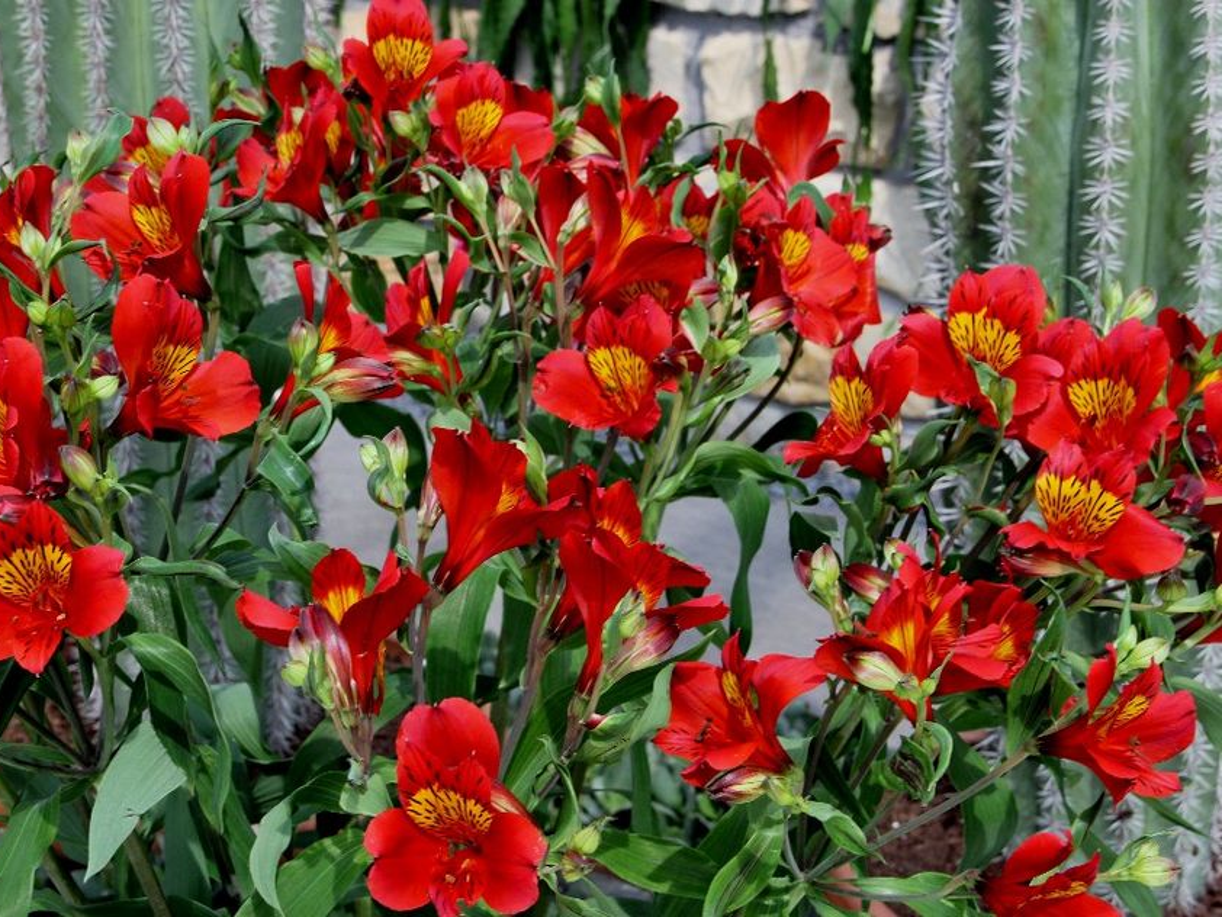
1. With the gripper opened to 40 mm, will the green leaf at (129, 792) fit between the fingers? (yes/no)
yes
